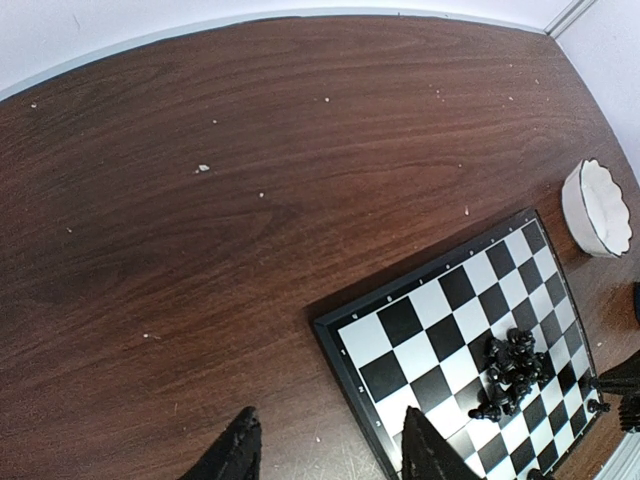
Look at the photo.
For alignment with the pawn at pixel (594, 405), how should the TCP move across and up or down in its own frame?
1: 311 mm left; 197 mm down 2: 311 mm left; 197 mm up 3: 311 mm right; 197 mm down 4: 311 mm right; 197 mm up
3
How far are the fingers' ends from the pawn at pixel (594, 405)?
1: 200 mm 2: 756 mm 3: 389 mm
3
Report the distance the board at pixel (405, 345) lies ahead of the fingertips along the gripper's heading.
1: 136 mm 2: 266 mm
1
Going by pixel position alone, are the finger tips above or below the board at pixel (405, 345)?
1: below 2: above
1
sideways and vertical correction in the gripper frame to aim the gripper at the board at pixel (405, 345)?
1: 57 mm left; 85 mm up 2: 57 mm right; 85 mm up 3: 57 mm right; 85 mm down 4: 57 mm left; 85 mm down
3
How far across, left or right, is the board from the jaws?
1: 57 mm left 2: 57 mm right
2
